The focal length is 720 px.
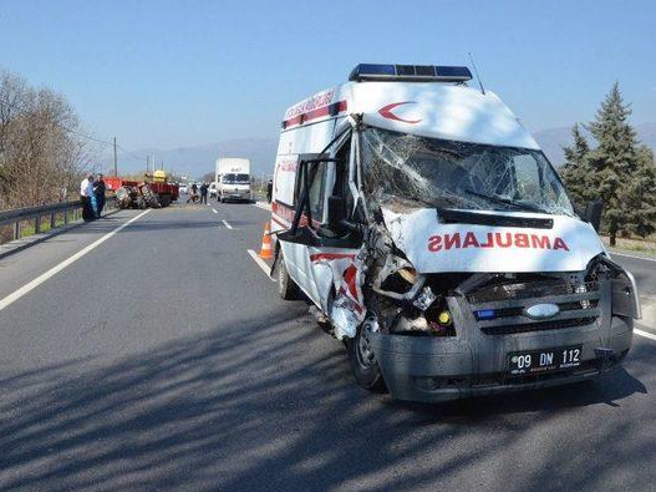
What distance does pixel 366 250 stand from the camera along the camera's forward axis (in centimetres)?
531

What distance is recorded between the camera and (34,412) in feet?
16.6

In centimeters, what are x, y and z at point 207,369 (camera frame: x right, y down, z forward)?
(-104, 106, 621)

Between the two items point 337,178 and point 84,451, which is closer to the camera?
point 84,451

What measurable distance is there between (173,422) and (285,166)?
17.3 feet

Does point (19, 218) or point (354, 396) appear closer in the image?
point (354, 396)

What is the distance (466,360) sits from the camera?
15.2ft

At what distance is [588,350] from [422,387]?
47.3 inches

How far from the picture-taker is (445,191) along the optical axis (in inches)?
230

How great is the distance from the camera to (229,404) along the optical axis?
527cm

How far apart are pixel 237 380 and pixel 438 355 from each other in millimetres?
1953

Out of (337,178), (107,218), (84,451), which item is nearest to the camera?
(84,451)

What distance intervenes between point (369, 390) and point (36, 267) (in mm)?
9173

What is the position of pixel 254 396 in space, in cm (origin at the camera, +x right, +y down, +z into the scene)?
(-56, 114, 546)

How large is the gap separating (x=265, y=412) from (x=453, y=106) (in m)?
3.28

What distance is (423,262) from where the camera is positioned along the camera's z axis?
479cm

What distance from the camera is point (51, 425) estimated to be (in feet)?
15.8

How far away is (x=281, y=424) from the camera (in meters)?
4.85

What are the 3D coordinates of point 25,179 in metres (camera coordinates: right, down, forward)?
(-12.90, -2.81, 30.89)

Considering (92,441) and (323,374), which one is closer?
(92,441)

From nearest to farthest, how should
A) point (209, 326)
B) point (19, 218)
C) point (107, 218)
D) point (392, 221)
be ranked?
point (392, 221) < point (209, 326) < point (19, 218) < point (107, 218)

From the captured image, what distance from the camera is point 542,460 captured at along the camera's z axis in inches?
168

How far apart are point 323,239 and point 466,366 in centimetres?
196
